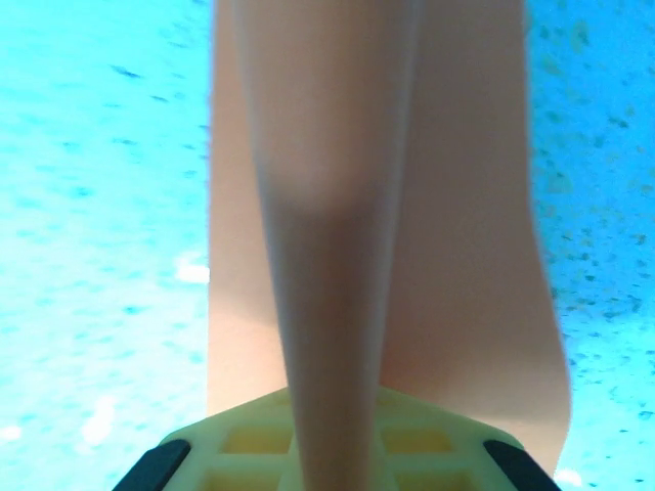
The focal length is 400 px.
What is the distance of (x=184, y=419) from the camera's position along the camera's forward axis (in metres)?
0.133

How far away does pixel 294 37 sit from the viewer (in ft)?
0.279

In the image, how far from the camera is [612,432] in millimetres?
108

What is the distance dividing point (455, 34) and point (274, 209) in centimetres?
5.5

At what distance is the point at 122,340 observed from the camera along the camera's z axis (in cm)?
12.5

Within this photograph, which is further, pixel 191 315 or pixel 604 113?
pixel 191 315

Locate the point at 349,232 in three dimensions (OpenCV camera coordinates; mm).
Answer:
(5, -4, 93)

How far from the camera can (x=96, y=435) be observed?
142 mm

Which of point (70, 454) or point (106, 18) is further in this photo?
point (70, 454)

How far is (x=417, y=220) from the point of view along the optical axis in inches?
3.76

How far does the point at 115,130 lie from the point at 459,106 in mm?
84

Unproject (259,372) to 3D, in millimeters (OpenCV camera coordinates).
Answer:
(-21, 37, 120)

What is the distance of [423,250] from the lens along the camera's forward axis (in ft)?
0.320

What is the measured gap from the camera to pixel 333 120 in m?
0.088

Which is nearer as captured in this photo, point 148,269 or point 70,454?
point 148,269

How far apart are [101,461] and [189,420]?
46mm

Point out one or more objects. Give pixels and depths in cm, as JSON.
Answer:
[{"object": "paper", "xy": [450, 255], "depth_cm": 9.7}]

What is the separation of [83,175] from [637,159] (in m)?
0.134
